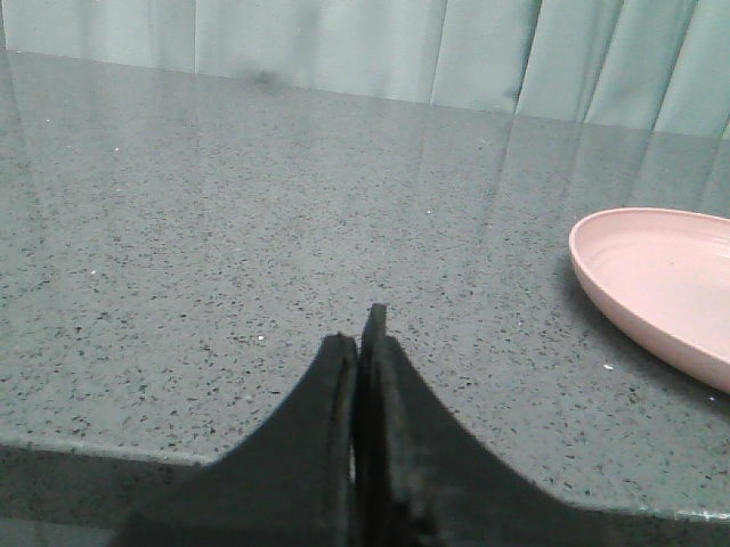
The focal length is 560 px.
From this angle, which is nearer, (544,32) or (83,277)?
(83,277)

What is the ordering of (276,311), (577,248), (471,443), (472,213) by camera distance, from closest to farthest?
(471,443), (276,311), (577,248), (472,213)

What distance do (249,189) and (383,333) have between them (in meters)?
0.312

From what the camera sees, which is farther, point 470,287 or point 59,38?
point 59,38

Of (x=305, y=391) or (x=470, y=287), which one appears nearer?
(x=305, y=391)

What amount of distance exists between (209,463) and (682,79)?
2.552 feet

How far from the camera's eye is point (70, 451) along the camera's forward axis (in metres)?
0.187

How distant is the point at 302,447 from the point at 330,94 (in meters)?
0.719

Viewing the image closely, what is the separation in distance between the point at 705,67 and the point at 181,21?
0.678m

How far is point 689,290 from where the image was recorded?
33.4 cm

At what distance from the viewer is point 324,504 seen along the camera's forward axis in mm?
60

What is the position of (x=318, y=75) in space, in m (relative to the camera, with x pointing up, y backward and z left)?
(0.231, -0.752, 0.063)

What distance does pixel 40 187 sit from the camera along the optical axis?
37.1cm

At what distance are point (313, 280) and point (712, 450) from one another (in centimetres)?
19.3

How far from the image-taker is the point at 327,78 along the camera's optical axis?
0.753m

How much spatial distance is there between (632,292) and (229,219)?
0.812 ft

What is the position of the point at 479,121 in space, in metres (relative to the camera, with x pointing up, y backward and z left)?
(0.158, -0.697, -0.141)

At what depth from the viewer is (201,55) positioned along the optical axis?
0.746 meters

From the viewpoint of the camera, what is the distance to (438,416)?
0.085 meters

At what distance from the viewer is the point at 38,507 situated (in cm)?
19.4

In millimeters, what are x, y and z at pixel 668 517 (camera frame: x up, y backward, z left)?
(-91, -189, -102)

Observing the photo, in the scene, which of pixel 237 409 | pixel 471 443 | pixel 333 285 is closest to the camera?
pixel 471 443

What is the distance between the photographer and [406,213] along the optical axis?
0.401 metres
